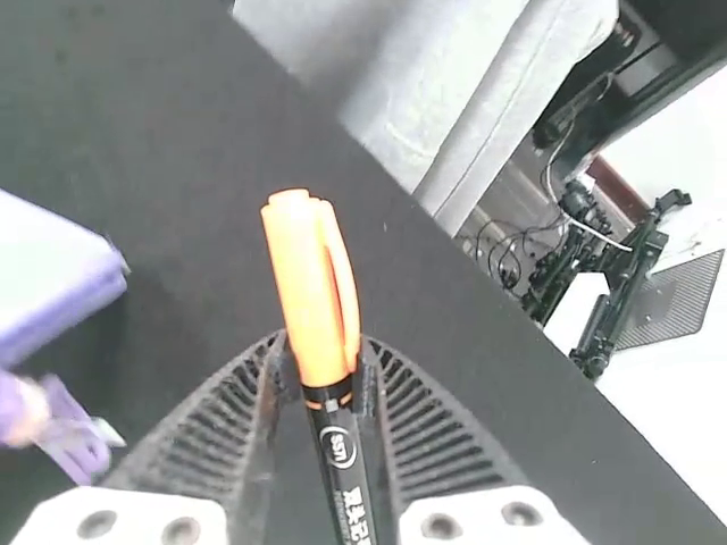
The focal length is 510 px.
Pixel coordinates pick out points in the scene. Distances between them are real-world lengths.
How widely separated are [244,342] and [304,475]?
8.8 cm

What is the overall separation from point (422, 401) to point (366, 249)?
282 millimetres

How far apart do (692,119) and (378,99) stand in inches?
46.18

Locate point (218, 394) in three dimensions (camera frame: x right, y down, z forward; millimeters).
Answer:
(-28, 26, 106)

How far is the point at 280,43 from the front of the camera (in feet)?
1.754

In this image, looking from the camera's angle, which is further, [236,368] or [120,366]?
[120,366]

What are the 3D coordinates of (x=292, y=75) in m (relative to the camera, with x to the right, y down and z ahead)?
(-0.052, -0.155, 0.417)

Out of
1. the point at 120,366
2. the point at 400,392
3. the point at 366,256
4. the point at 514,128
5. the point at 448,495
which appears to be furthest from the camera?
the point at 514,128

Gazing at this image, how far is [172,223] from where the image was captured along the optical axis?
335 mm

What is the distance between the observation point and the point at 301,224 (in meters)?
0.122

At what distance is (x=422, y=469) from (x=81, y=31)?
1.288ft

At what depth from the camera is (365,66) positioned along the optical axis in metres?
0.544

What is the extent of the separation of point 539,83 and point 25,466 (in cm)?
50.4

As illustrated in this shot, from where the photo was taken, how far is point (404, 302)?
14.98 inches

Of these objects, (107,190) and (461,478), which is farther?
(107,190)

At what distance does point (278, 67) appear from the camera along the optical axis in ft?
1.363

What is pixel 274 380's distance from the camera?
11.8 centimetres

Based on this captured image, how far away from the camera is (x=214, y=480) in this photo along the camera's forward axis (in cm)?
8.6

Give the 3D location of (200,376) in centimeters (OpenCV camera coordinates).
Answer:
(-9.3, 6.5, 30.8)

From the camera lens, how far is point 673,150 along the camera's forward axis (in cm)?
140.4

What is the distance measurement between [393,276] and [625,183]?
1411 millimetres

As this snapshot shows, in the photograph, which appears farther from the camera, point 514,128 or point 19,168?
point 514,128

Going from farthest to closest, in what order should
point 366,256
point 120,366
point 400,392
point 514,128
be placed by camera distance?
1. point 514,128
2. point 366,256
3. point 120,366
4. point 400,392
